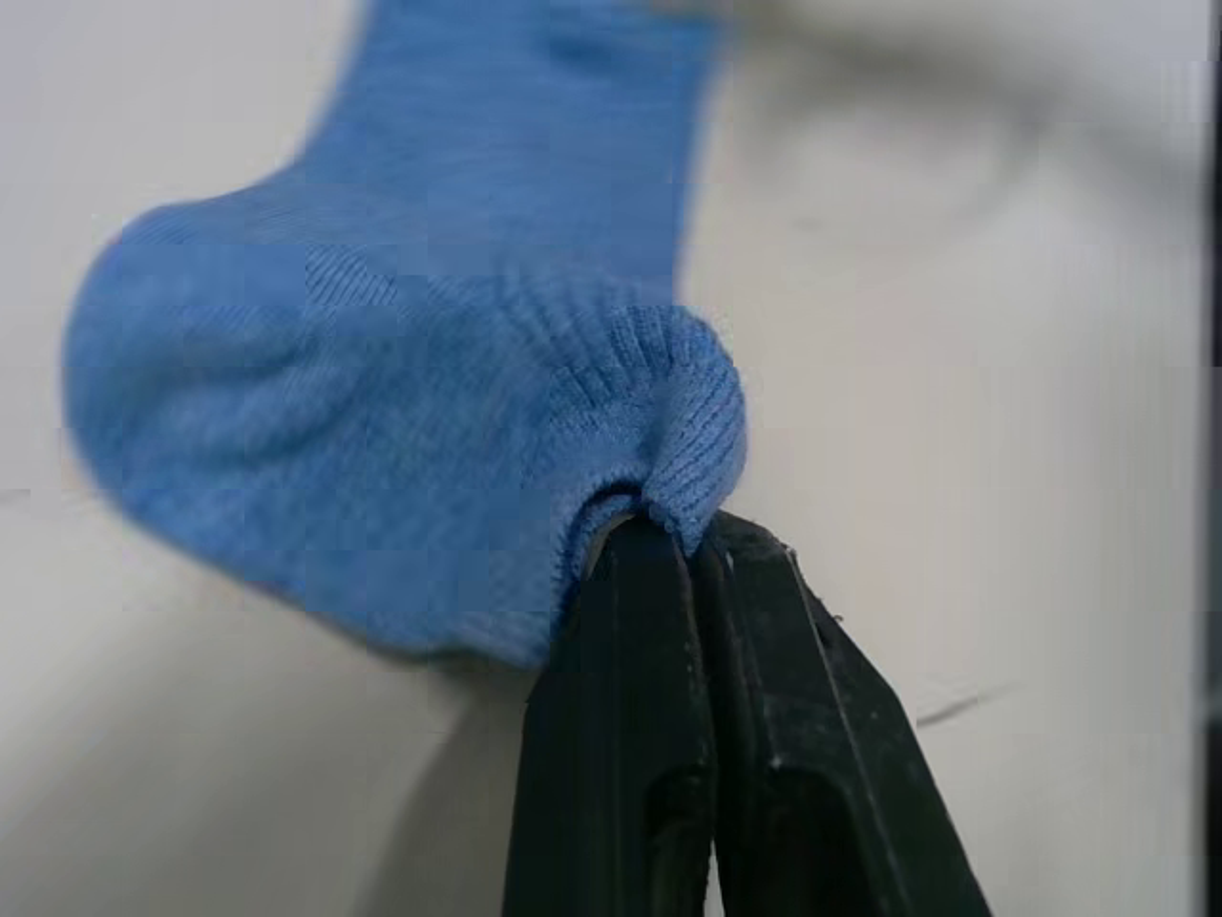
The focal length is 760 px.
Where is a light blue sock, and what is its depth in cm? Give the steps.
Pixel: (375, 377)
Edge pixels: (69, 331), (709, 331)
Size in the image = 709 − 69 = 640 px
Real size ≈ 8.6 cm
Distance = focal length × real size ÷ size in the image = 760 × 8.6 ÷ 640 = 10.2 cm
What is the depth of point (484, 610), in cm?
8.9
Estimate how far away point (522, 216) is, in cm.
14.7
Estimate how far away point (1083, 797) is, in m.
0.111
